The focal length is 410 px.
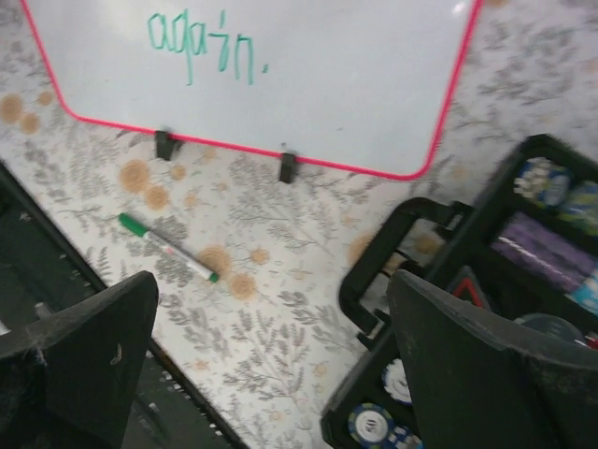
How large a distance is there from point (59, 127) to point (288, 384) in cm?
42.4

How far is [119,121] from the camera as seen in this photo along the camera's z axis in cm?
45.2

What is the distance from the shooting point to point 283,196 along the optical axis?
17.52 inches

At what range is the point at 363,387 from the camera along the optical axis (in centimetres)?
35.9

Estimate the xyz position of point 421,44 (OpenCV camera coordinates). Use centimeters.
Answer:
(9.4, -13.9, 31.9)

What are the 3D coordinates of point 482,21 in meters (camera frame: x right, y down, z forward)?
(0.192, -0.214, 0.437)

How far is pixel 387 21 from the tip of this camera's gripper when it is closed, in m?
0.253

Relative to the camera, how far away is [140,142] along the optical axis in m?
0.479

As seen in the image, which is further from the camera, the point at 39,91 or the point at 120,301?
the point at 39,91

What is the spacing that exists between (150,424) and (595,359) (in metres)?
0.465

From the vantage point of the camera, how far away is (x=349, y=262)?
42.7 cm

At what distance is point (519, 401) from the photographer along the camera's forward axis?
7.1 cm

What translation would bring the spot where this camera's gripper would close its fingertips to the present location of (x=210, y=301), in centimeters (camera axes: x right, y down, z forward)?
(-8.8, 6.6, 29.4)

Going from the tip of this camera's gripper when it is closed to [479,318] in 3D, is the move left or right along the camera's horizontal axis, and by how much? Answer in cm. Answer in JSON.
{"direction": "right", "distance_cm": 5.3}

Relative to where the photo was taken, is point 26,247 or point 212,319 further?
point 26,247

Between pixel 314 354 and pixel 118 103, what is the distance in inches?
13.63

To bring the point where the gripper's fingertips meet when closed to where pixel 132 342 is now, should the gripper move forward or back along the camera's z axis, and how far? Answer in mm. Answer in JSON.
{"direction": "back", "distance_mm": 29}

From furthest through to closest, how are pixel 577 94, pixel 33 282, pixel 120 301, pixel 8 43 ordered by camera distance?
pixel 8 43
pixel 33 282
pixel 577 94
pixel 120 301

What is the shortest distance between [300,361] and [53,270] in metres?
0.320

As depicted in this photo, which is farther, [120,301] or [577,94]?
[577,94]

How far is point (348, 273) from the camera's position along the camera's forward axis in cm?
41.3

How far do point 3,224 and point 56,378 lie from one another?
53.4cm

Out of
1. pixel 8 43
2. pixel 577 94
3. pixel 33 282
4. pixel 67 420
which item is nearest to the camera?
pixel 67 420

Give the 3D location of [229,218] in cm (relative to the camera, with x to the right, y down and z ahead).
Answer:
(-7.9, -0.7, 45.1)

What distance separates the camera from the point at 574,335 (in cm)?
33.3

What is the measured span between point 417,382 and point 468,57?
408 mm

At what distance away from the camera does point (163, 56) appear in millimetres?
383
